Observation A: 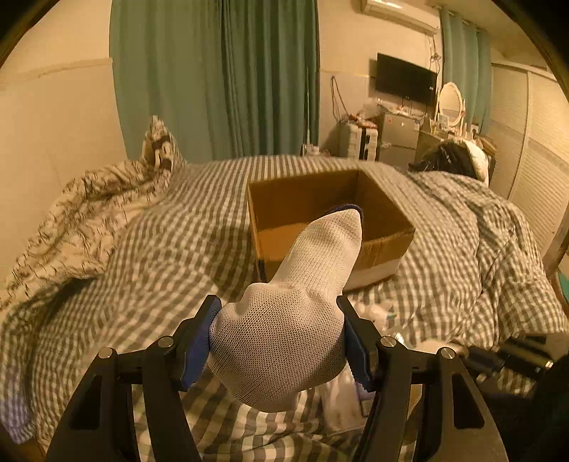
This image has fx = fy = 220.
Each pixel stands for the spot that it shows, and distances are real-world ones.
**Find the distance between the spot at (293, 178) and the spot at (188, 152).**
1145 mm

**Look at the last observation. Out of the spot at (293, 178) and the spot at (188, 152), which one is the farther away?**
The spot at (188, 152)

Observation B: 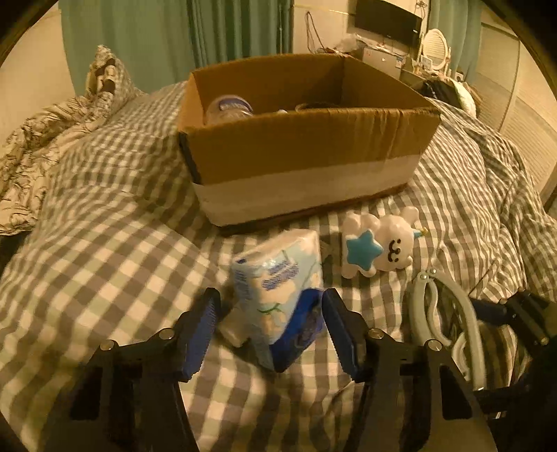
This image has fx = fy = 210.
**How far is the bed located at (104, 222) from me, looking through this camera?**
116 mm

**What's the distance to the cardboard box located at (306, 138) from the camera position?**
119 mm

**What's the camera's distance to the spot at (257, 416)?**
84 mm

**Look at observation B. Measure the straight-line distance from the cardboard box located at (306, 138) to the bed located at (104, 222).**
146 mm

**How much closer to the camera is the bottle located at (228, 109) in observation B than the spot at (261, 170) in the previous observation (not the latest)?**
432 mm

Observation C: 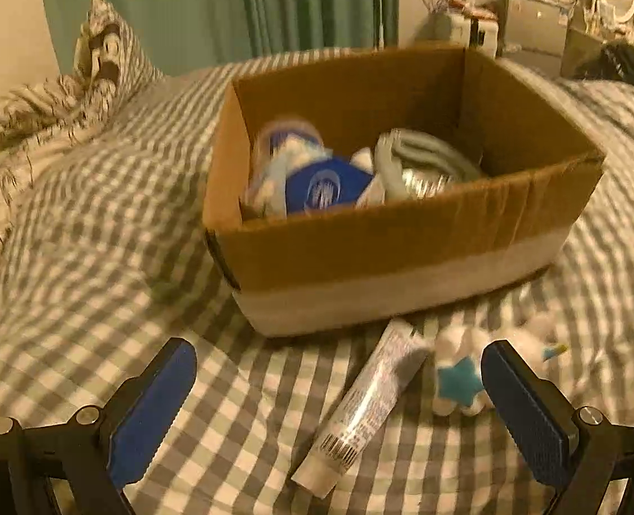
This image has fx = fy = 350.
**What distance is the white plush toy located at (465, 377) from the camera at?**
154 mm

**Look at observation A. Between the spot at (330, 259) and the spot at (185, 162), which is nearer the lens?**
The spot at (330, 259)

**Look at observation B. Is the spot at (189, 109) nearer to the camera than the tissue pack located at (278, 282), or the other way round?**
The tissue pack located at (278, 282)

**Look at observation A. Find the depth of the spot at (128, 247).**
364 mm

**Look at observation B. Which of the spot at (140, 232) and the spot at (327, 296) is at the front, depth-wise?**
The spot at (327, 296)

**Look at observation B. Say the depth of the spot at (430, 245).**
166 mm

